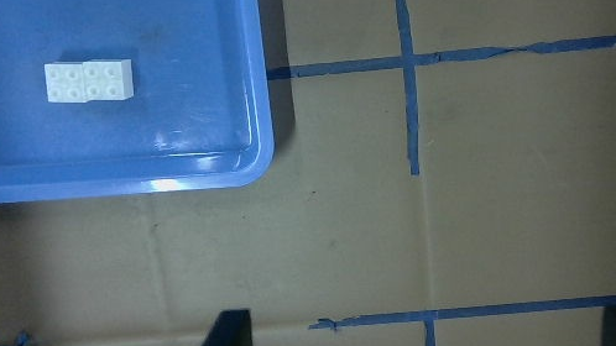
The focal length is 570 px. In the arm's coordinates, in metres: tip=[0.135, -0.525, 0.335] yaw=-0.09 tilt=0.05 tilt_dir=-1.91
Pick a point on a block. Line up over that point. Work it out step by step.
Block: at (63, 75)
Going straight down, the gripper lands at: (401, 124)
Gap right in the picture ≈ -0.277 m
Gap up in the picture ≈ 0.049 m
Picture right, in the arm's axes = (cos(yaw), sin(yaw)) = (cos(-0.09), sin(-0.09)) = (0.996, -0.090)
Picture up, in the arm's axes = (-sin(yaw), cos(yaw)) = (0.090, 0.996)
Move = gap right · picture right + gap up · picture up = -0.277 · (0.996, -0.090) + 0.049 · (0.090, 0.996) = (-0.271, 0.074) m
Goal = tip + move = (0.135, -0.525) + (-0.271, 0.074) = (-0.136, -0.451) m
Length of the move = √((-0.271)² + 0.074²) = 0.281 m
Lined up to begin with (within 0.02 m)? 0.281 ≥ 0.02, so no
